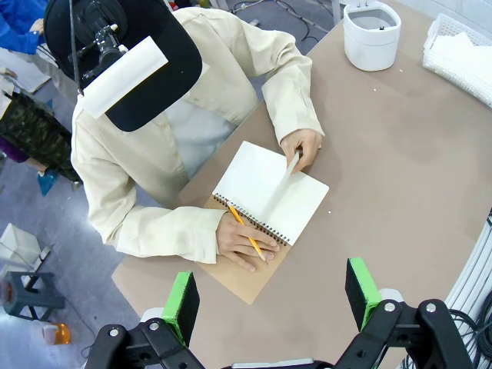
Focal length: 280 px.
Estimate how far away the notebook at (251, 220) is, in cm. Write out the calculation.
True size ≈ 20.5 cm
Opposite edges: (211, 195), (292, 246)
Size in pixels = √((292 - 211)² + (246 - 195)²) = 96 px
Distance from the camera = focal length · true size / size in pixels = 280 · 20.5 / 96 = 59.8 cm
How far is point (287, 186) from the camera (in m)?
0.57
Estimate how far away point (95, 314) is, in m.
1.51
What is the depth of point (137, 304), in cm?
56.3
